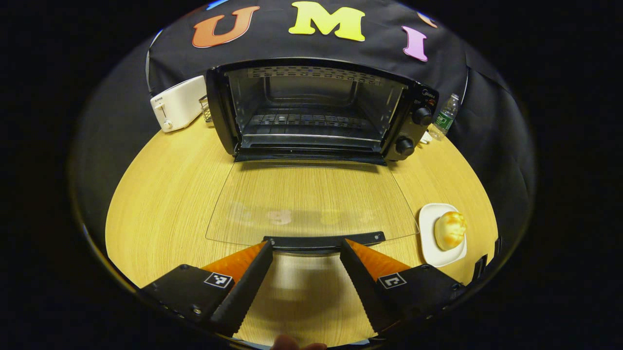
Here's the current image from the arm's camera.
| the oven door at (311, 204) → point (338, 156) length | 100 mm |
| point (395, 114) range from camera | 190 mm |
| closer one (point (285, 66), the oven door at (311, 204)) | point (285, 66) |
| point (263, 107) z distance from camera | 322 mm |
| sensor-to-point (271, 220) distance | 191 mm |
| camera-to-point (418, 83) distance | 133 mm |
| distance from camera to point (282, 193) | 221 mm |
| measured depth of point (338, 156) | 249 mm |
